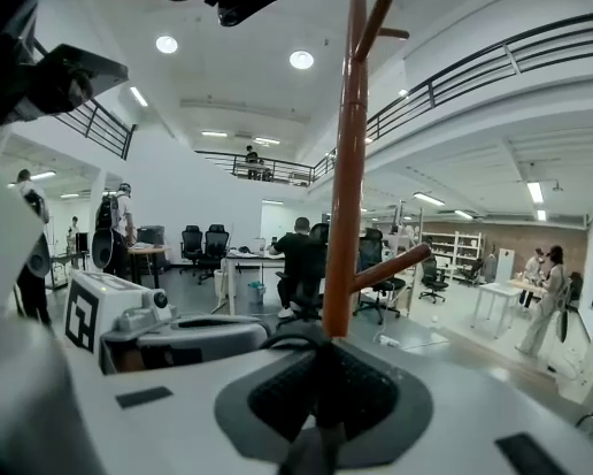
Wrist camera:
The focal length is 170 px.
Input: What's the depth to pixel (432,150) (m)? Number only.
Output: 1.837
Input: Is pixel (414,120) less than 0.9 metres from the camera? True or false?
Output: False
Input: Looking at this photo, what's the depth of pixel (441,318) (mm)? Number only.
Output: 2454
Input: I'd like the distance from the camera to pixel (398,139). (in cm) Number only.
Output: 228.0
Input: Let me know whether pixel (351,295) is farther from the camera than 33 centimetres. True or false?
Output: False
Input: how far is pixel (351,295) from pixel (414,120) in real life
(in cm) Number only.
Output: 297.8
